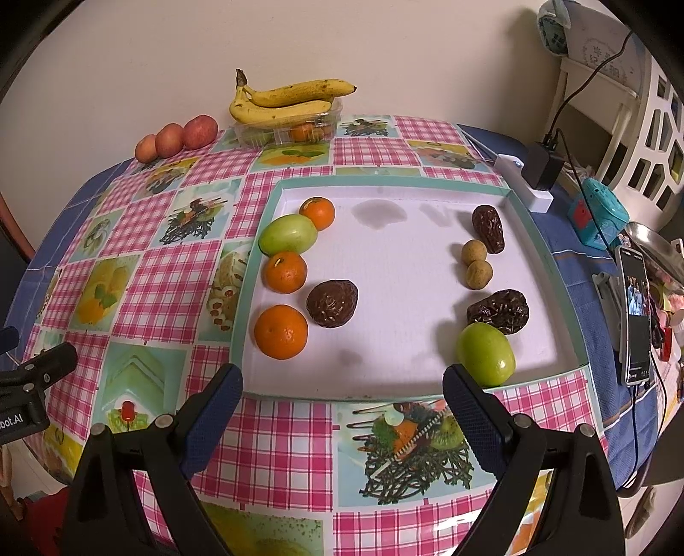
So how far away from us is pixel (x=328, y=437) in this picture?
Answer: It's about 16.4 cm away.
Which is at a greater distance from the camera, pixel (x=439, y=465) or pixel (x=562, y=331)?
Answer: Farther: pixel (x=562, y=331)
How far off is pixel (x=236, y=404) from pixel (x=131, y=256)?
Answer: I'd say 31.5 cm.
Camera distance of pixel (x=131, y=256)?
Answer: 27.2 cm.
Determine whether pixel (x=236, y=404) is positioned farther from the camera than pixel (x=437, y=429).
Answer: No
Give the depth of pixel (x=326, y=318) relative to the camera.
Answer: That's 19.1 cm.
